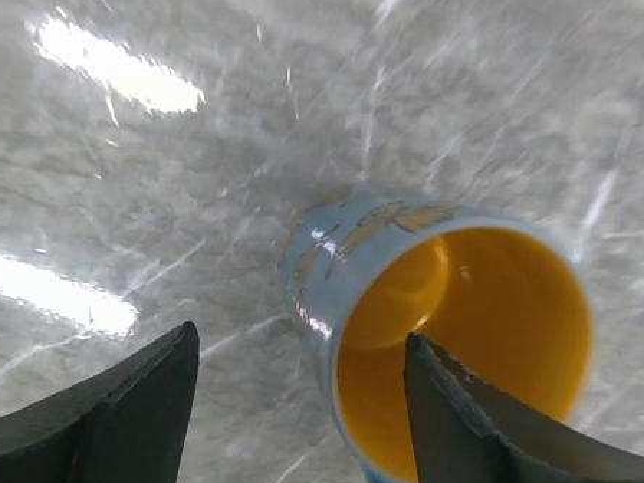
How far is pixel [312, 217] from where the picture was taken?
Roughly 24.6 centimeters
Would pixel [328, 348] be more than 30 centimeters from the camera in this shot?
No
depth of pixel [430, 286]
Roughly 26.5 centimeters
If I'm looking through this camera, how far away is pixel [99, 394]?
Roughly 9.5 centimeters
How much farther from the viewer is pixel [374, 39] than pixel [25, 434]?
Roughly 17.6 centimeters
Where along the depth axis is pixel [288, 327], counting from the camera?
Roughly 26.9 centimeters
